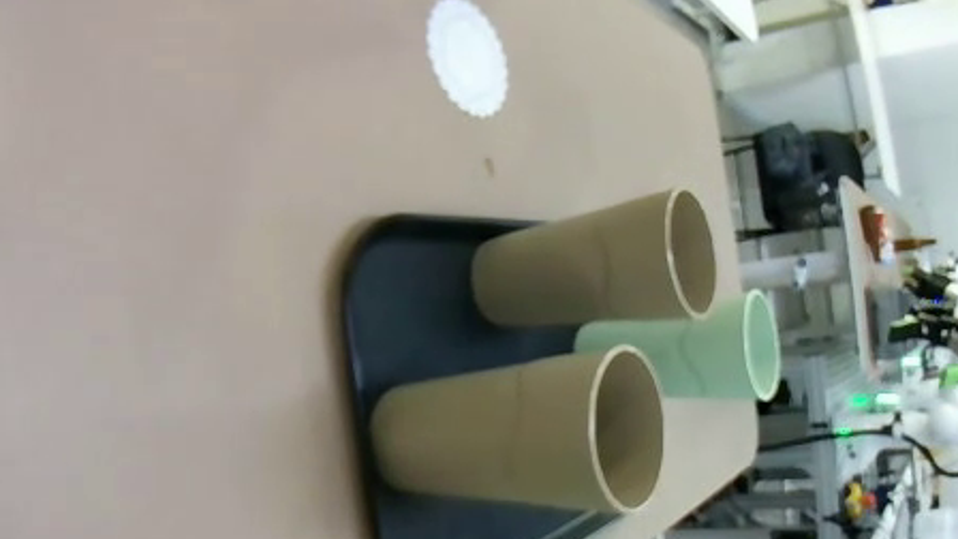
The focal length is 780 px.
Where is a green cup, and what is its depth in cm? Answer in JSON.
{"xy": [725, 351], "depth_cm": 60.0}
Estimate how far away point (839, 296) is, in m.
2.48
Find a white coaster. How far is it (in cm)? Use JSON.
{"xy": [460, 35], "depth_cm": 56.3}
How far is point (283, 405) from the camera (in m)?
0.40
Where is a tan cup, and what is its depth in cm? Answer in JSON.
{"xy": [554, 430], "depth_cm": 36.6}
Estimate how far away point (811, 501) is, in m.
2.39
